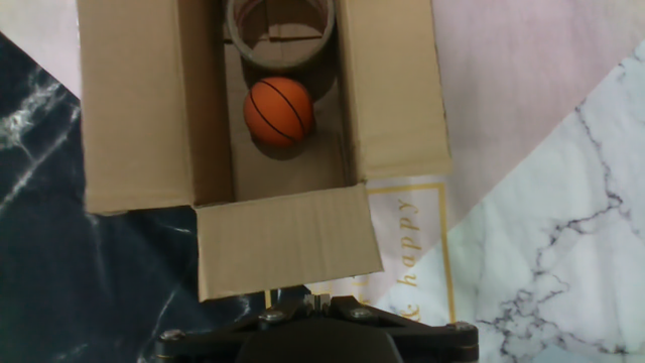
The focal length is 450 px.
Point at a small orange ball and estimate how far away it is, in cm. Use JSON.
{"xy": [278, 106], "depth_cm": 36.6}
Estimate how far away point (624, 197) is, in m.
0.424
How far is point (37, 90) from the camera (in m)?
0.425
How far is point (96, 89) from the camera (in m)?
0.254
